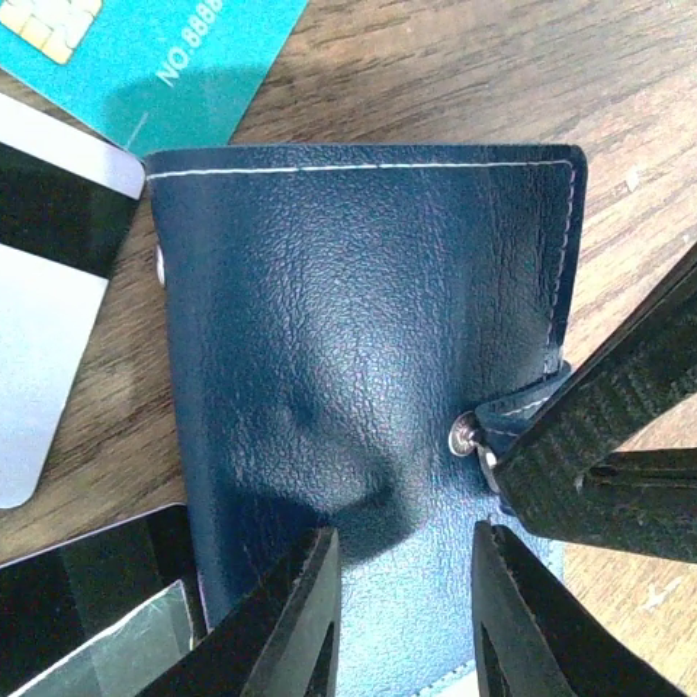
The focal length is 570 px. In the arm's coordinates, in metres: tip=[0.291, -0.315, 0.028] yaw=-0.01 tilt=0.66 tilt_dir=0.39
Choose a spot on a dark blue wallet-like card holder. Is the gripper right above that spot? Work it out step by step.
Dark blue wallet-like card holder: pixel (365, 294)
Where the gripper would land: (382, 542)
Gap right in the picture ~ -0.003 m
Gap up in the picture ~ 0.045 m
Picture right, in the arm's axes = (cos(yaw), sin(yaw)) = (cos(-0.01), sin(-0.01)) = (1.000, -0.010)
Picture up, in the arm's axes = (-sin(yaw), cos(yaw)) = (0.010, 1.000)
Move = gap right * picture right + gap up * picture up = -0.003 * (1.000, -0.010) + 0.045 * (0.010, 1.000) = (-0.003, 0.045) m
Target = tip + move = (0.291, -0.315) + (-0.003, 0.045) = (0.288, -0.270) m
Length of the move = sqrt((-0.003)**2 + 0.045**2) = 0.045 m
Lined up (within 0.02 m)? 0.045 >= 0.02, so no
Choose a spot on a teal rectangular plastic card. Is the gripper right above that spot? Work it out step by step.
Teal rectangular plastic card: pixel (156, 73)
Where the gripper would land: (382, 542)
Gap right in the picture ~ -0.029 m
Gap up in the picture ~ 0.077 m
Picture right, in the arm's axes = (cos(yaw), sin(yaw)) = (cos(-0.01), sin(-0.01)) = (1.000, -0.010)
Picture up, in the arm's axes = (-sin(yaw), cos(yaw)) = (0.010, 1.000)
Move = gap right * picture right + gap up * picture up = -0.029 * (1.000, -0.010) + 0.077 * (0.010, 1.000) = (-0.028, 0.077) m
Target = tip + move = (0.291, -0.315) + (-0.028, 0.077) = (0.263, -0.238) m
Length of the move = sqrt((-0.028)**2 + 0.077**2) = 0.082 m
Lined up (within 0.02 m)? 0.082 >= 0.02, so no
